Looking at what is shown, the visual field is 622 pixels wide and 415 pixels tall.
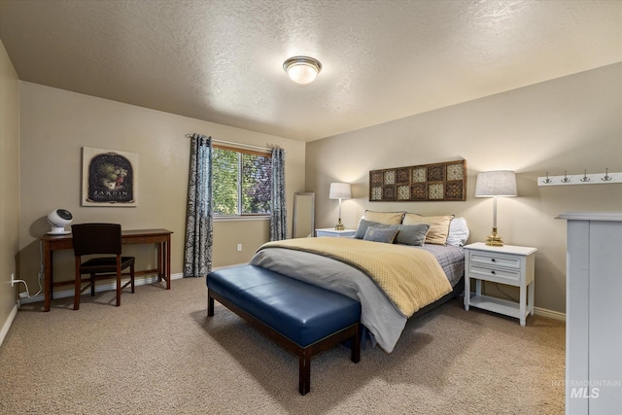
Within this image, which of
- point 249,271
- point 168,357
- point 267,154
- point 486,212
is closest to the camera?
point 168,357

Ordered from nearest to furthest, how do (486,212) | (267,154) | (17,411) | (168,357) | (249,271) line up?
(17,411) < (168,357) < (249,271) < (486,212) < (267,154)

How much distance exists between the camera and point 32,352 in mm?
2051

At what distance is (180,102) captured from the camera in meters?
3.58

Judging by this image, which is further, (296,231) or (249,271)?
(296,231)

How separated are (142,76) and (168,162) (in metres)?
1.45

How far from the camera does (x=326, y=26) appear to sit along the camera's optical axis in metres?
2.03

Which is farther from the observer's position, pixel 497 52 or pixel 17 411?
pixel 497 52

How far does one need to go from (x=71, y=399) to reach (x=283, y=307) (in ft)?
4.24

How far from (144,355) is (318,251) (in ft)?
5.23

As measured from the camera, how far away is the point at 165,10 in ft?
6.16

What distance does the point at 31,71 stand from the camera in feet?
9.12

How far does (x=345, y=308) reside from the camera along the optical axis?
1880 millimetres

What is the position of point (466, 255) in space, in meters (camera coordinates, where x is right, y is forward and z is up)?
(1.68, 2.96, -0.51)

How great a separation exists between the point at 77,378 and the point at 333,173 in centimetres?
433

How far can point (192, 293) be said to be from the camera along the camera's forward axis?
3.48 meters

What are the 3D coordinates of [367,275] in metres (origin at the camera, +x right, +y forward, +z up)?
(0.44, 2.11, -0.52)

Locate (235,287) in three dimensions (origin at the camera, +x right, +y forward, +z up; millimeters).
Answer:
(-631, 2295, -668)

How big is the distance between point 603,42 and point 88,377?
449 cm

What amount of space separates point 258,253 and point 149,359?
1.38 meters

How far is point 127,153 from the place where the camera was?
145 inches

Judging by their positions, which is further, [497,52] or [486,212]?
[486,212]

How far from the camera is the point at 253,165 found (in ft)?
16.4
